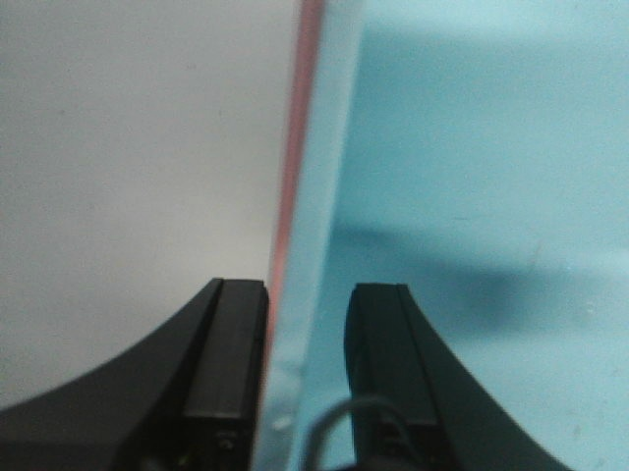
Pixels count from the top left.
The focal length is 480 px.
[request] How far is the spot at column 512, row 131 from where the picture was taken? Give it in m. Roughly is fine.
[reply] 0.18 m
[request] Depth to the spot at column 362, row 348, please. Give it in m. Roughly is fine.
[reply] 0.09 m
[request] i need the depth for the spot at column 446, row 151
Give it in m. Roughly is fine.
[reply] 0.19 m
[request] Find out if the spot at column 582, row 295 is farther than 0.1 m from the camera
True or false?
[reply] true
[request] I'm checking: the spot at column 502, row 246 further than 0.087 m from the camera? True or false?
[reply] true
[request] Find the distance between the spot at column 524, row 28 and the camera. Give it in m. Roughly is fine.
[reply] 0.18 m
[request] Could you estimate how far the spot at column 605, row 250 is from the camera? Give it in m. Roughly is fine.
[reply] 0.20 m
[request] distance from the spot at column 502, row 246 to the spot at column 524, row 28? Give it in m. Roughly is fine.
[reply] 0.08 m
